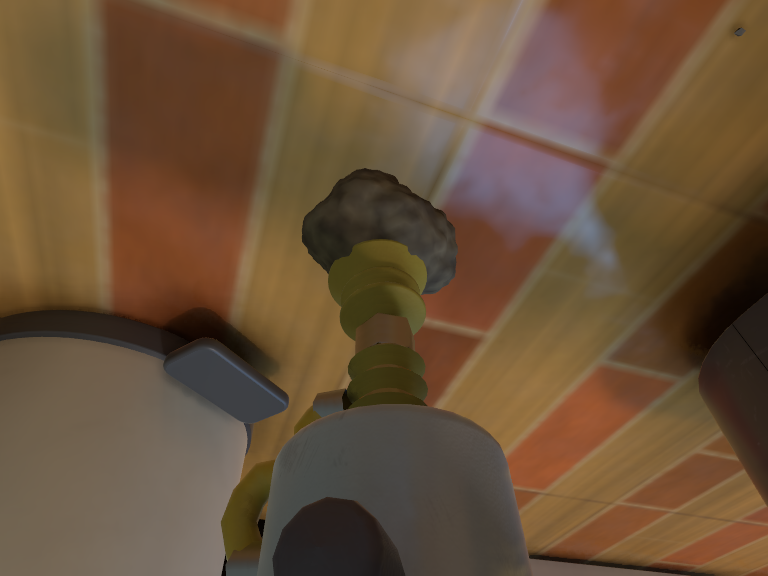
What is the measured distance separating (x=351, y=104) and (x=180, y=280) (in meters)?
0.18

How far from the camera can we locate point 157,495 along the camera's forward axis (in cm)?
30.9

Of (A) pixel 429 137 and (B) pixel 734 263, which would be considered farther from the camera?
(B) pixel 734 263

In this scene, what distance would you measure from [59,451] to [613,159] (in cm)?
37.6

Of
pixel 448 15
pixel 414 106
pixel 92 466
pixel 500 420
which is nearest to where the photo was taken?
pixel 448 15

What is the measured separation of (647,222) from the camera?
0.32 meters

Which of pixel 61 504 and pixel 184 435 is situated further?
pixel 184 435

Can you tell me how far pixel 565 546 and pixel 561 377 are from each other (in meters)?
0.43

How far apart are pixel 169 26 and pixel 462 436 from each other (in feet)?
0.83

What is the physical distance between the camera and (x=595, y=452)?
1.741ft

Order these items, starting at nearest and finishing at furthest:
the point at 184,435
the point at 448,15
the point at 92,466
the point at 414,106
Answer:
the point at 448,15, the point at 414,106, the point at 92,466, the point at 184,435

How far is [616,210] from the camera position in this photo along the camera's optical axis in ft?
1.04

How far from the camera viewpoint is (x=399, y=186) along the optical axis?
0.12m

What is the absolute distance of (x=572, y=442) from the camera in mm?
515

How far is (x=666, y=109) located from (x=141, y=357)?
378 mm

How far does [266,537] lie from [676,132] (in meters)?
0.31

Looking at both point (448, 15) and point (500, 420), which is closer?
point (448, 15)

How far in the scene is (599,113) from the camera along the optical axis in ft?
0.89

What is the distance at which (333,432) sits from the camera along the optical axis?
0.228 ft

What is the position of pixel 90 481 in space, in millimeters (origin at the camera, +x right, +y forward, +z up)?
(-174, 287, -115)

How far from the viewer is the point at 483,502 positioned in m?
0.06

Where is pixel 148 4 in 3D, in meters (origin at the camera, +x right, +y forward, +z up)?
(-0.112, 0.230, 0.135)

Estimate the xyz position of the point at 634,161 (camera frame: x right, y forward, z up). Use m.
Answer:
(0.151, 0.293, 0.076)
